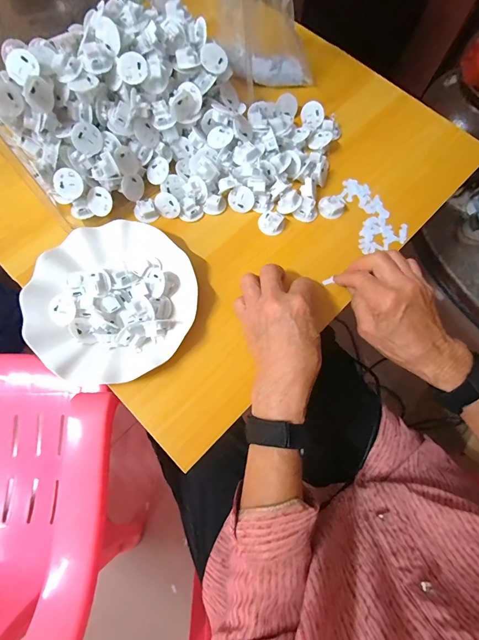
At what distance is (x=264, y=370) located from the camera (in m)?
0.306

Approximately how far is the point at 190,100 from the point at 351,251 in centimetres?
26.7

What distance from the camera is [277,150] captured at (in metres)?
0.418

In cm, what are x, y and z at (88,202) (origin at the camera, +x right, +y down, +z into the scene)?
(-18.2, -14.1, 39.7)

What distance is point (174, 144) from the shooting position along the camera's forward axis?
1.372 ft

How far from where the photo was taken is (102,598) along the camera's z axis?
0.800 metres

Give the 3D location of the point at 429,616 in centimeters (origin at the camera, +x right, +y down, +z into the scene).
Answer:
(13.6, 21.2, 23.7)

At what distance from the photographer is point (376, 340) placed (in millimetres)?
345

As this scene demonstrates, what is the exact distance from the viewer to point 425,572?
0.911 feet

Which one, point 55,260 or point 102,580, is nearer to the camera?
point 55,260

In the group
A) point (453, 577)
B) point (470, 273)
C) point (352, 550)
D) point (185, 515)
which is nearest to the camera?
point (453, 577)

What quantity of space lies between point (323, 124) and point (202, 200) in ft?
0.701

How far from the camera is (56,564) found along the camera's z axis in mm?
528

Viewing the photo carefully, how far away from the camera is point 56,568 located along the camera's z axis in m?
0.523

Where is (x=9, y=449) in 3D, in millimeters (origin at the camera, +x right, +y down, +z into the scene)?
(-395, 221, 567)

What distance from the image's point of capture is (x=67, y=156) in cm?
37.6

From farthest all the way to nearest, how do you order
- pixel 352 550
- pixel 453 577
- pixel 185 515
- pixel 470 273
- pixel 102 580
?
pixel 470 273 > pixel 102 580 > pixel 185 515 > pixel 352 550 > pixel 453 577

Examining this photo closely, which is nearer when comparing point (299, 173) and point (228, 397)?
point (228, 397)

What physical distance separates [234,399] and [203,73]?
388 mm

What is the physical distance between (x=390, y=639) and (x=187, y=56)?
56.7cm

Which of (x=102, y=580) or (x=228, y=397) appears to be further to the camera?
(x=102, y=580)

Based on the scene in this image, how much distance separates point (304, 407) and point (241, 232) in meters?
0.231

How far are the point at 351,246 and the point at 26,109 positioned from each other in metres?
0.405
